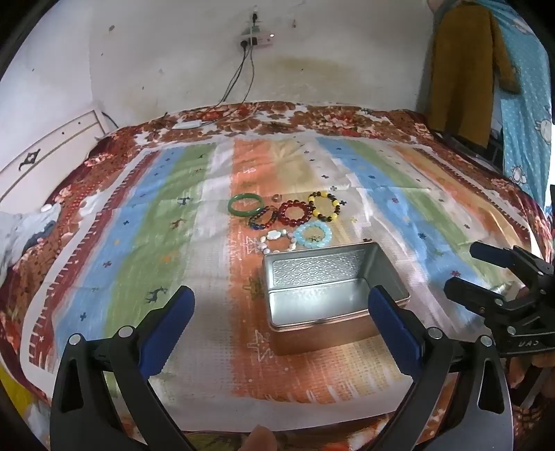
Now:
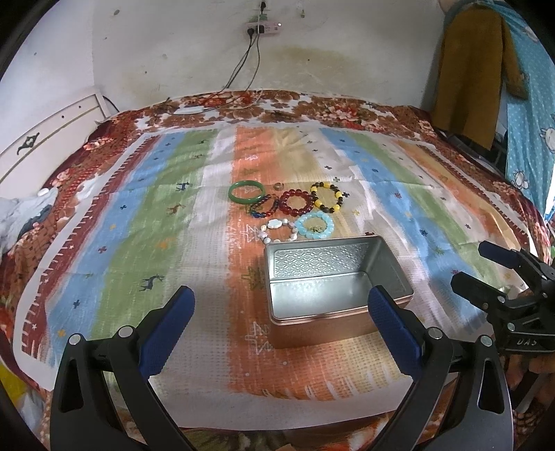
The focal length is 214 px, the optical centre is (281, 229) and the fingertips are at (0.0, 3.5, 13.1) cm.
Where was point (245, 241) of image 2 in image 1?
[245, 252]
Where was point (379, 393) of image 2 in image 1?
[380, 395]
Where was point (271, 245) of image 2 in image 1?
[270, 255]
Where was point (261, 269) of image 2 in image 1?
[261, 279]
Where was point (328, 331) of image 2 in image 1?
[328, 336]
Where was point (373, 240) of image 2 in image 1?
[370, 247]
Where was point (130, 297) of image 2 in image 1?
[135, 310]
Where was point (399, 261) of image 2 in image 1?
[397, 266]
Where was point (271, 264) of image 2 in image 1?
[270, 274]
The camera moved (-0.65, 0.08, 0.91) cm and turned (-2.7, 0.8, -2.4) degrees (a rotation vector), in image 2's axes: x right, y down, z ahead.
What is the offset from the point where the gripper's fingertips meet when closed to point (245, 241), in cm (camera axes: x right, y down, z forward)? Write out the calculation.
Match in image 1: (245, 252)
Lens distortion: small
Corrected for the turn = (245, 252) rotated by (2.7, -0.8, 2.4) degrees = (241, 240)
Disparity in x = 241 − 245 = -4 px, too small to triangulate
Depth ≈ 31.2 cm
Right of the camera = (x − centre x) × depth / focal length = (245 − 281) × 31.2 / 214 = -5.2 cm
Down from the camera = (y − centre y) × depth / focal length = (241 − 229) × 31.2 / 214 = 1.7 cm
From the fingertips = (right, down, depth) − fingertips = (-5.2, 1.7, 31.2) − (0.0, 3.5, 13.1) = (-5.2, -1.8, 18.1) cm
If I closed now, would that point be between the fingertips? no
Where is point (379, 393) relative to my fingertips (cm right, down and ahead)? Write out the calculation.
Match in image 1: (380, 395)
Lens distortion: too large to triangulate
Depth ≈ 14.9 cm
Right of the camera ≈ 9.8 cm
Down from the camera ≈ 16.4 cm
From the fingertips = (right, down, depth) − fingertips = (9.8, 16.4, 14.9) − (0.0, 3.5, 13.1) = (9.8, 12.9, 1.8) cm
If I closed now, would that point be between the fingertips? no
